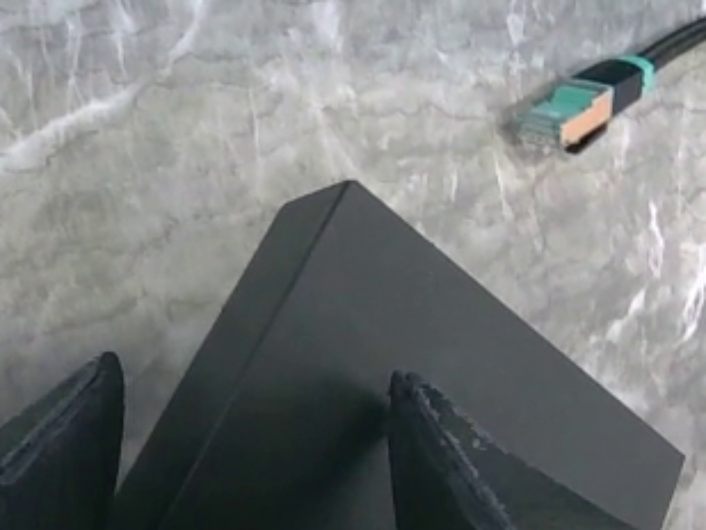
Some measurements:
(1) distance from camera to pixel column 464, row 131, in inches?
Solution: The camera is 8.1 inches from pixel column 464, row 131.
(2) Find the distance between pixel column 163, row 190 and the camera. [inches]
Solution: The depth is 6.5 inches.
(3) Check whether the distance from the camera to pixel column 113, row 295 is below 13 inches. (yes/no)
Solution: yes
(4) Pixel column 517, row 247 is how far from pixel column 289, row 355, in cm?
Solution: ~8.5 centimetres
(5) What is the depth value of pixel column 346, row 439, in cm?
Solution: Close to 14.8 centimetres.
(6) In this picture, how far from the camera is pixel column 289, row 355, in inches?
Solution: 5.7 inches, roughly.
